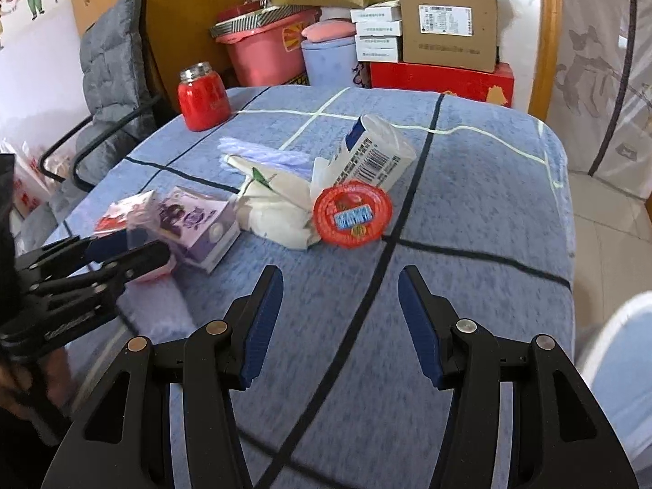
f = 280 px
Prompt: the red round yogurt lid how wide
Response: 1.9 inches

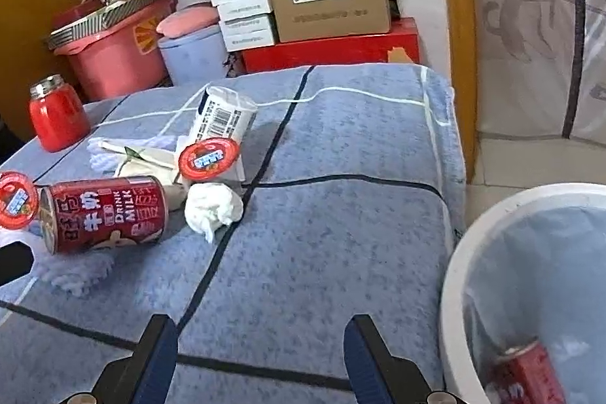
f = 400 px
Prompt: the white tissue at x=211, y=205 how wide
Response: 1.6 inches

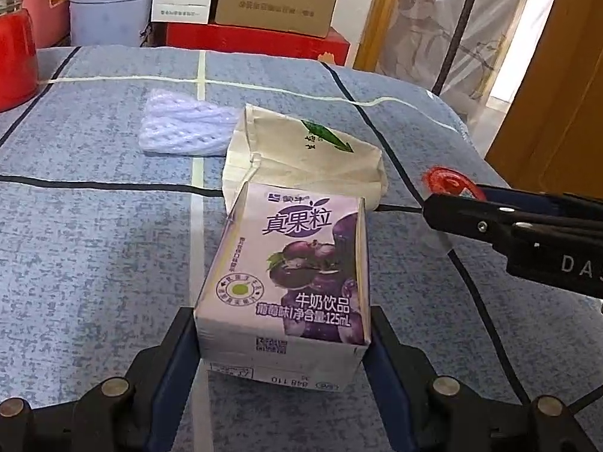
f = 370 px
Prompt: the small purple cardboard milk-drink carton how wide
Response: 2.0 inches

